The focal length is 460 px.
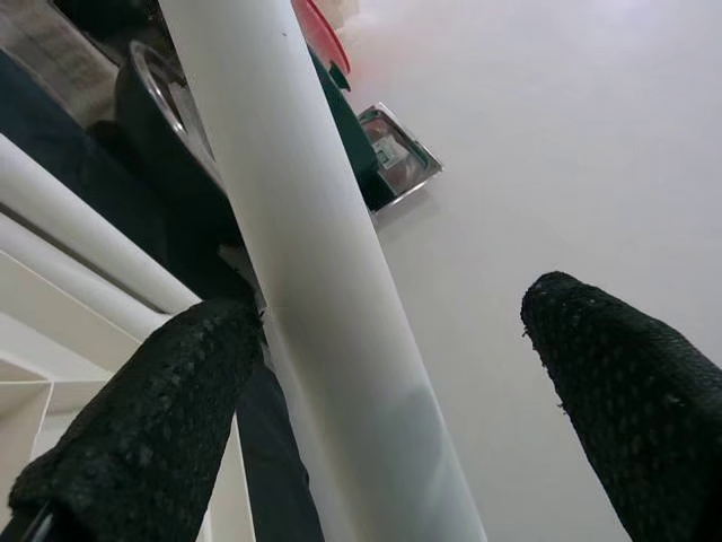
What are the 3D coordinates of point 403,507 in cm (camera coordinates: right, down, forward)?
(0.8, 5.1, 9.9)

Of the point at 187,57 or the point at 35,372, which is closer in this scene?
the point at 187,57

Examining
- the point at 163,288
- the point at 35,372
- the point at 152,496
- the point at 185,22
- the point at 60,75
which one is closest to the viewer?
the point at 152,496

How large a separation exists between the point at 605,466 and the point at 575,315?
1.01 inches

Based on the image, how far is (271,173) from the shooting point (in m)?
0.095

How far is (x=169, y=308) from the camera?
0.427 metres

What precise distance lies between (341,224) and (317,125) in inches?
0.86

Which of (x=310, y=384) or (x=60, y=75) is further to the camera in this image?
(x=60, y=75)

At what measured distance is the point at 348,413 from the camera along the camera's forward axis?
0.099m

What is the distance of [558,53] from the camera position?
0.849m

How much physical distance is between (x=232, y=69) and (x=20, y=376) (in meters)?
0.241

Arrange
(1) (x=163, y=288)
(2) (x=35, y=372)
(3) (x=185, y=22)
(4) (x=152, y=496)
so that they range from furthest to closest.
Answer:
1. (1) (x=163, y=288)
2. (2) (x=35, y=372)
3. (3) (x=185, y=22)
4. (4) (x=152, y=496)

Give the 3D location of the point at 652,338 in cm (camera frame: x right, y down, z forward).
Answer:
(4.4, 1.1, 7.0)

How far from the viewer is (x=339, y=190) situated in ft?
0.326

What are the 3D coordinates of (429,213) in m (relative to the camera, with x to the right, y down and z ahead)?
(0.111, -0.096, 0.796)

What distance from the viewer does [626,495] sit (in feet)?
0.231

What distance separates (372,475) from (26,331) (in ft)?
0.938

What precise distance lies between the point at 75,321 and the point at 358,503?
1.007 feet

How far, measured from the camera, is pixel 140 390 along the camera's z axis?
0.062 metres

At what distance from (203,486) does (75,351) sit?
1.007 feet

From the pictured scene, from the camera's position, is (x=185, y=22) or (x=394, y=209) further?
(x=394, y=209)

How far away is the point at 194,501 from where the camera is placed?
0.070 metres

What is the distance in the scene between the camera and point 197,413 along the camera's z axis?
0.071 m
